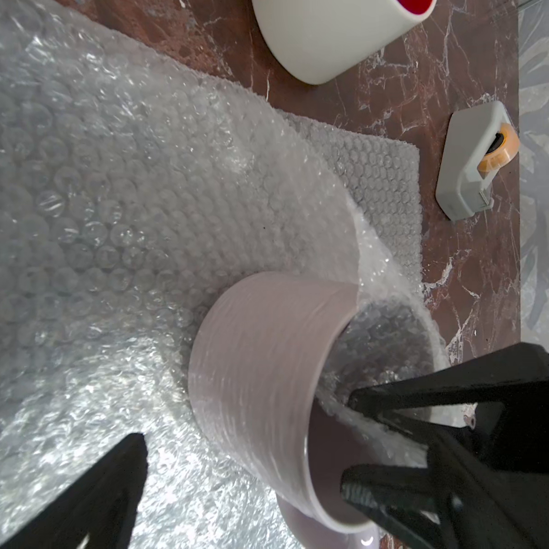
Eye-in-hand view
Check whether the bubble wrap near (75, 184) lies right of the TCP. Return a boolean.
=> false
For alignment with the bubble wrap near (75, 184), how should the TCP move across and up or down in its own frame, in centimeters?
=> left by 9.3 / up by 5.9
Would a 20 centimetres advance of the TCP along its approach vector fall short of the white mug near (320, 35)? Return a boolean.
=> false
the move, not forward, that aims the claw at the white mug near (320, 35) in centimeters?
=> right by 2.0 / up by 12.2
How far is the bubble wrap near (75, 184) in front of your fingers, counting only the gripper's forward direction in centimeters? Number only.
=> 7.6
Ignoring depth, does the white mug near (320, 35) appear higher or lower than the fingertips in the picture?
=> higher
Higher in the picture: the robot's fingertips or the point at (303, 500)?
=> the robot's fingertips
